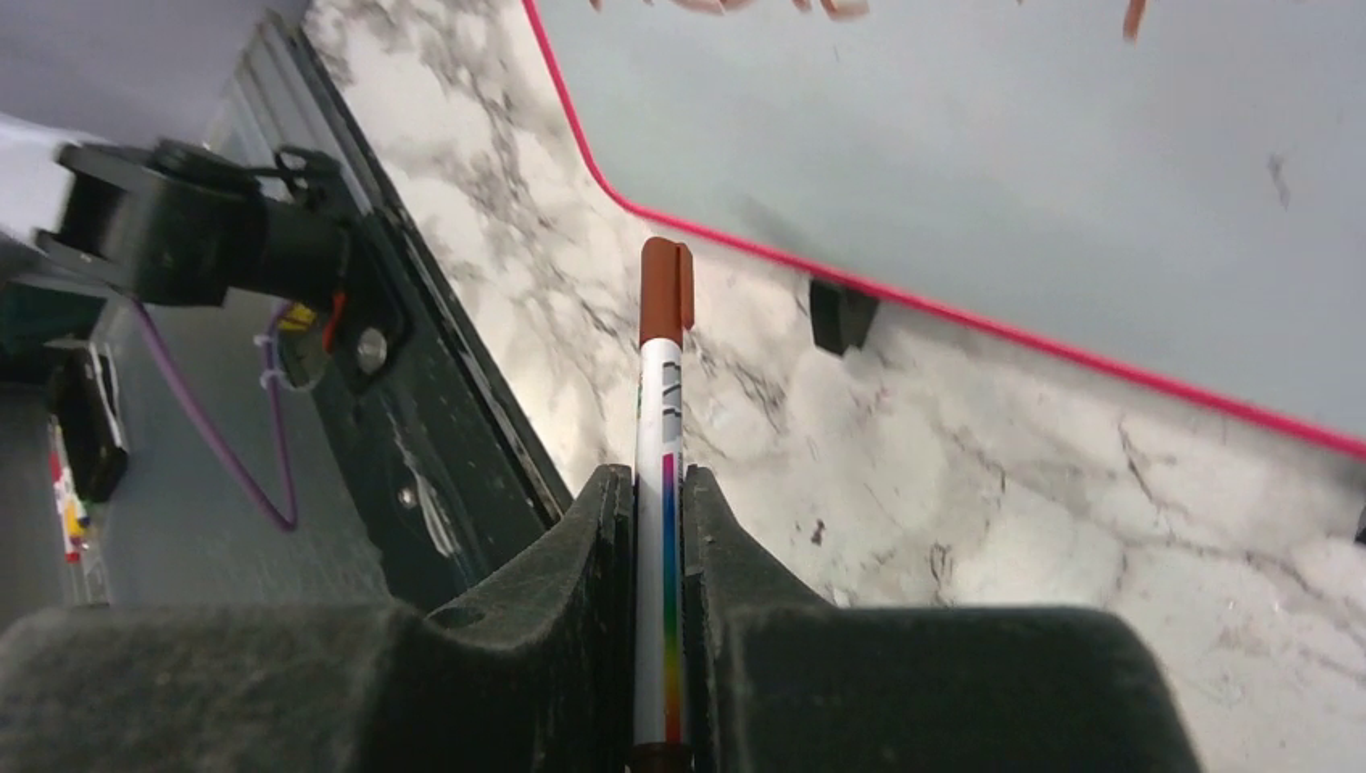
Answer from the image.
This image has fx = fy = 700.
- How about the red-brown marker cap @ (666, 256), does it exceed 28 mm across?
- Nope
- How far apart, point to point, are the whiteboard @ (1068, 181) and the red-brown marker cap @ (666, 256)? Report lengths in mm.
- Approximately 101 mm
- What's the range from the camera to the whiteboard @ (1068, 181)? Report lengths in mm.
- Approximately 168 mm
